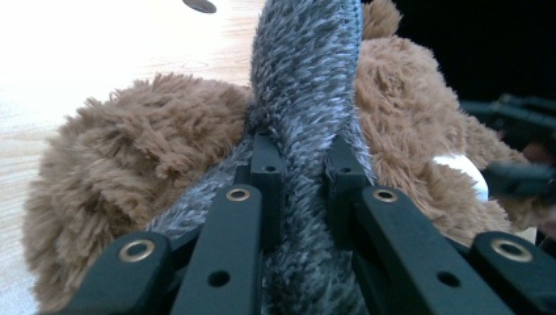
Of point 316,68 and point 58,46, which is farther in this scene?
point 58,46

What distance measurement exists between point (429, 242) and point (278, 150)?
0.053 metres

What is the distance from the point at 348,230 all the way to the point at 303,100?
0.145 feet

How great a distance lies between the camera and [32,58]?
0.229 m

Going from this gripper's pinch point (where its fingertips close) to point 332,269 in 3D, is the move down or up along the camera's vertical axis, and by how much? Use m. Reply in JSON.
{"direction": "down", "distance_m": 0.038}

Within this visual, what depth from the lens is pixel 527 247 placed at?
0.060 metres

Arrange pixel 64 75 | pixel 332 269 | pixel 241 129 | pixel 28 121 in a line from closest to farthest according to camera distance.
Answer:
1. pixel 332 269
2. pixel 241 129
3. pixel 28 121
4. pixel 64 75

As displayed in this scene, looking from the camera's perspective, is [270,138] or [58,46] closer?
[270,138]

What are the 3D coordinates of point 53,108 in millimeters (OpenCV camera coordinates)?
(-165, -36, 207)

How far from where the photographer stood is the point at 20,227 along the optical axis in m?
0.153

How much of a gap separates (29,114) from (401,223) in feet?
0.803

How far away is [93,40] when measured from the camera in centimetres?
27.1

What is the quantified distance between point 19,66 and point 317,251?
10.63 inches

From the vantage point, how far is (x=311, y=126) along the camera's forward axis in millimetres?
95

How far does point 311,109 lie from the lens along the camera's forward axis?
0.096 meters

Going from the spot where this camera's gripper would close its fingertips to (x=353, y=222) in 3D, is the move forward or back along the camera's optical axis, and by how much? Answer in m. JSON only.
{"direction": "back", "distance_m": 0.026}

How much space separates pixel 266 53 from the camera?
3.88 inches

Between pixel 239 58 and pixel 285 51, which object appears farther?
pixel 239 58

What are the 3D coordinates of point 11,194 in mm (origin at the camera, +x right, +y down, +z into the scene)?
(-152, 21, 161)

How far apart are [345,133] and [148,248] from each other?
0.240 ft

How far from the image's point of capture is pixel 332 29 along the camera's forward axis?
0.093 m

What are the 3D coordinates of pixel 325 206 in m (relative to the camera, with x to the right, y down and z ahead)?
(0.015, 0.015, 0.089)

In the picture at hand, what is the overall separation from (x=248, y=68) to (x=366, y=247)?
305 millimetres

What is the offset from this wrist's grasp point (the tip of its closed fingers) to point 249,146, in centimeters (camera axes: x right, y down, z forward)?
(-1.6, 0.0, 0.5)

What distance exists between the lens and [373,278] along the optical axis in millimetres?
67

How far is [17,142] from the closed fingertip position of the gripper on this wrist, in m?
0.187

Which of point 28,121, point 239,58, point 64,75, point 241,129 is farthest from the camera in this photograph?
point 239,58
